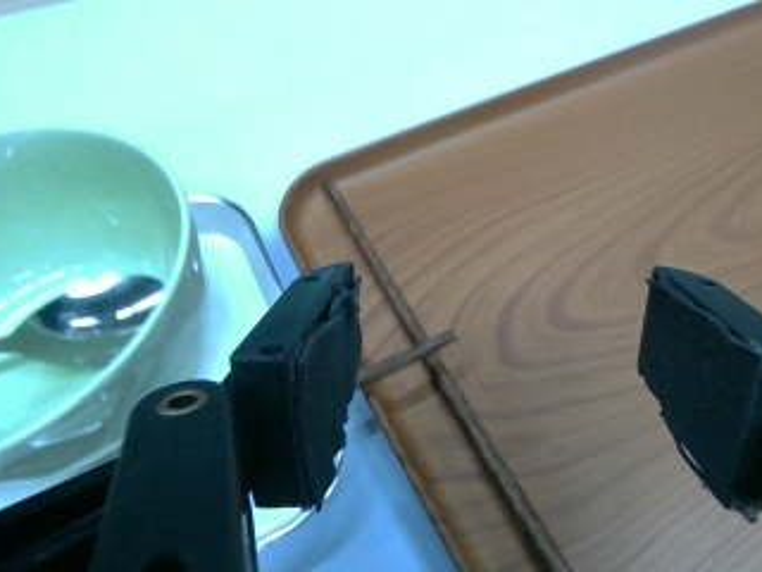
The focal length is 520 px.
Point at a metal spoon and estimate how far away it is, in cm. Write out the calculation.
Location: (77, 332)
Opposite edges: (48, 303), (77, 363)
Span in pixels = sqrt((77 - 48)^2 + (363 - 303)^2) = 67 px
Real span: about 2.4 cm
Depth = focal length * real span / span in pixels = 520 * 2.4 / 67 = 18.6 cm
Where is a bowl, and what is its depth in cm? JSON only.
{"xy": [70, 208], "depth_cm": 19.2}
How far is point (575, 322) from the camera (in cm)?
20.8
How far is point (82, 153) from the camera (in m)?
0.18
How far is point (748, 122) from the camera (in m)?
0.28
